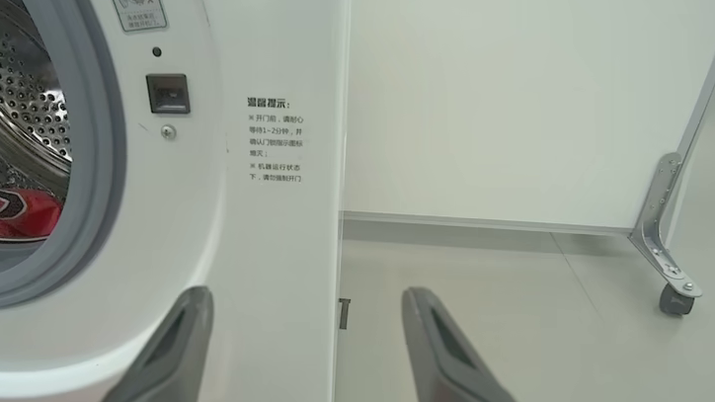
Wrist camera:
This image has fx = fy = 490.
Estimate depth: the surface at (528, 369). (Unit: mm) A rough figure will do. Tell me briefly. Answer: 694 mm, roughly.
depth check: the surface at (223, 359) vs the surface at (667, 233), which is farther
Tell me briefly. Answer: Farther: the surface at (667, 233)
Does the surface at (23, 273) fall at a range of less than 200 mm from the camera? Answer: no
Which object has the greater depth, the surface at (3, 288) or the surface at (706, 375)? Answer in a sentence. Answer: It's the surface at (706, 375).
